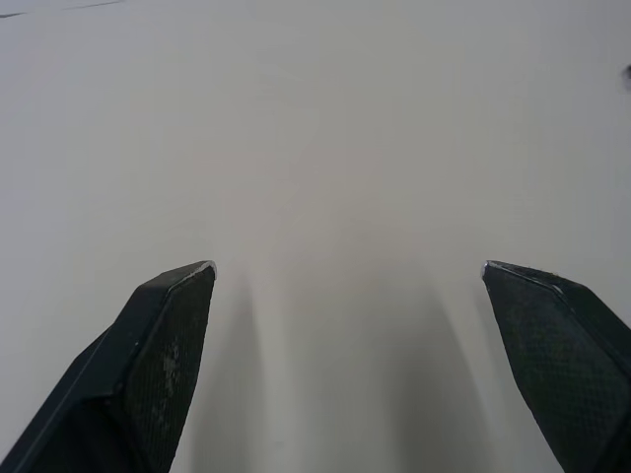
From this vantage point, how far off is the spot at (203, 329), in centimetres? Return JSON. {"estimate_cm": 8.9}
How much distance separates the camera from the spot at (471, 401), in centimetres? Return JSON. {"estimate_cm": 10.8}
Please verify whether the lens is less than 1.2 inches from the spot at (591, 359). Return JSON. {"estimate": false}
